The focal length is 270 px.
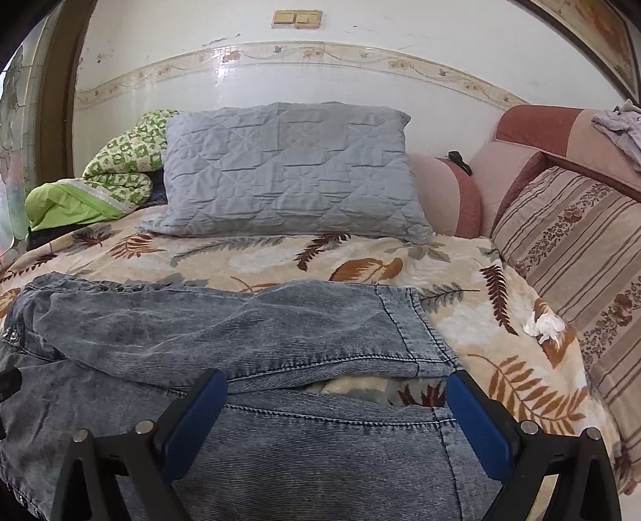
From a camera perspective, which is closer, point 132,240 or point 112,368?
point 112,368

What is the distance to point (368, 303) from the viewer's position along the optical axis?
326 millimetres

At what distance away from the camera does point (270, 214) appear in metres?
0.52

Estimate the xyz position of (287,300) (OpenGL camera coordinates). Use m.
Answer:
(-0.037, -0.044, -0.292)

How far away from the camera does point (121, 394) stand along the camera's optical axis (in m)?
0.17

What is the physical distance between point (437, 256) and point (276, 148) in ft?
1.39

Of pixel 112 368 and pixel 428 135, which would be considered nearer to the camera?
pixel 112 368

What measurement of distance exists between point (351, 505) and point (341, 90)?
1.02m

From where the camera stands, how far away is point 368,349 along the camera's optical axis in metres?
0.23

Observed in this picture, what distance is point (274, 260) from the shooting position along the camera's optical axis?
17.88 inches

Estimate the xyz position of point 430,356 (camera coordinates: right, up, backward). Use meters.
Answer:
(0.118, -0.102, -0.256)

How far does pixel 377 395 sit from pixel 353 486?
0.09 meters

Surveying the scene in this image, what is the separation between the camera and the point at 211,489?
0.389 ft

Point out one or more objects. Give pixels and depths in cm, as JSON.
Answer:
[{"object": "pants", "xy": [243, 332], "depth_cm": 22.8}, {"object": "white crumpled tissue", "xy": [544, 326], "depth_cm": 28.8}, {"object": "grey quilted pillow", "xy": [291, 176], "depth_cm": 53.3}]

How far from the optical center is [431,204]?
678mm

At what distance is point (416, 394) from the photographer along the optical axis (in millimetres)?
226

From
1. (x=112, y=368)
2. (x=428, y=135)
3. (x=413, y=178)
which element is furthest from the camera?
(x=428, y=135)

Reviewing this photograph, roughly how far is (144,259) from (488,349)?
57.4 cm
